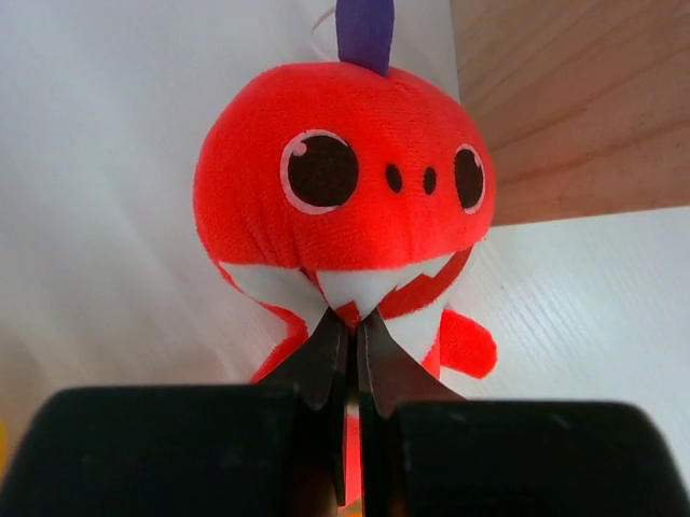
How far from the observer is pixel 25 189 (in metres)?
0.20

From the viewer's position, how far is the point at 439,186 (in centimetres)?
13.0

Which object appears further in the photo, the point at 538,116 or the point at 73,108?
the point at 73,108

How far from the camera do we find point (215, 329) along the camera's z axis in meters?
0.21

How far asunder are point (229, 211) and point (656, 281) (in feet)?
0.83

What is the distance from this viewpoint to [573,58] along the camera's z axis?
14.3 centimetres

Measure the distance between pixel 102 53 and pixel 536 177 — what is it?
209 millimetres

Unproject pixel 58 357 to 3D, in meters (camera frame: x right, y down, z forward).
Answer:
(-0.142, 0.048, 0.202)

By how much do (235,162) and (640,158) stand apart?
11.7cm

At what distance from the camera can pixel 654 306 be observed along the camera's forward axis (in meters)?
0.25

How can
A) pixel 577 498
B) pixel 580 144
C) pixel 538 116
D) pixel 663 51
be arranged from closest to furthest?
pixel 577 498, pixel 663 51, pixel 580 144, pixel 538 116

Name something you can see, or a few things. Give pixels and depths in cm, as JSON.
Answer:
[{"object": "shark", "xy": [345, 183], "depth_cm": 11.5}]

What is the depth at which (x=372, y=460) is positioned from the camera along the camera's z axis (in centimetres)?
5.6

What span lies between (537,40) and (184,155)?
0.17 metres

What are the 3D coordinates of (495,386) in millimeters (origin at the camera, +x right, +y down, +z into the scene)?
(81, 71, 235)

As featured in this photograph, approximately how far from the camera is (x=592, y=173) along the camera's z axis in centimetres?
14.1

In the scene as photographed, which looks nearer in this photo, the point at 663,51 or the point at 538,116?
the point at 663,51

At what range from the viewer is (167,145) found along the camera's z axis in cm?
20.7
